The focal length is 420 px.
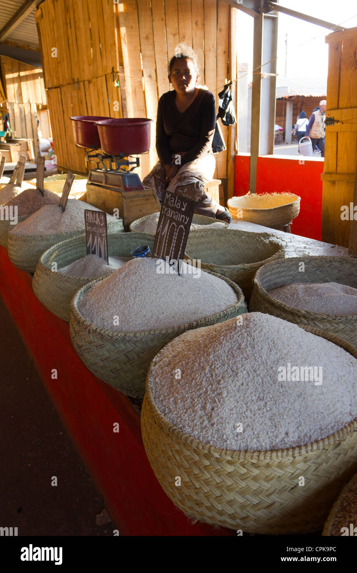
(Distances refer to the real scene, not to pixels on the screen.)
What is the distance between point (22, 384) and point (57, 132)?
566cm

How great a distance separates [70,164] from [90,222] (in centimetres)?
535

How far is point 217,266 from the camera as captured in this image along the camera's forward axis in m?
1.16

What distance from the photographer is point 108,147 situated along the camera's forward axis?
2049 millimetres

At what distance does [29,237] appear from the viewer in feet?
5.20

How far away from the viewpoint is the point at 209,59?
15.0ft

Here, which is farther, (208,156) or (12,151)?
(12,151)

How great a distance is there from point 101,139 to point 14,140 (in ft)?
29.6

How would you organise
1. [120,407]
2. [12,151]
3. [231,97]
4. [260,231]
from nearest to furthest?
[120,407]
[260,231]
[231,97]
[12,151]

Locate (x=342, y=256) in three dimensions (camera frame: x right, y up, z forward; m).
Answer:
(0.49, 0.09, 1.24)

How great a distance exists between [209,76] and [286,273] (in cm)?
410

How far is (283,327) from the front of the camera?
0.72m

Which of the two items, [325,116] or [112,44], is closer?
[325,116]

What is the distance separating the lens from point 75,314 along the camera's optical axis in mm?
958

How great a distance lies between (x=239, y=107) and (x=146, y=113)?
123 centimetres

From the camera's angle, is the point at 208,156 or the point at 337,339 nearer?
the point at 337,339

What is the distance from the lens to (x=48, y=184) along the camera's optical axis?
3.61 metres

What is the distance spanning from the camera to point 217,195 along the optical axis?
14.2ft

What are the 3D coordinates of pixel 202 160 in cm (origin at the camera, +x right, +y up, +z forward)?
(17, 88, 291)

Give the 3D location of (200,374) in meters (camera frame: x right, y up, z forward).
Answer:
(0.04, -0.14, 0.67)

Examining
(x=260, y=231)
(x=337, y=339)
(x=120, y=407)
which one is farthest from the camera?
(x=260, y=231)

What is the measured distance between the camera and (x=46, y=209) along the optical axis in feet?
5.86

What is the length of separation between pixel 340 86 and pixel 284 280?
2054 millimetres
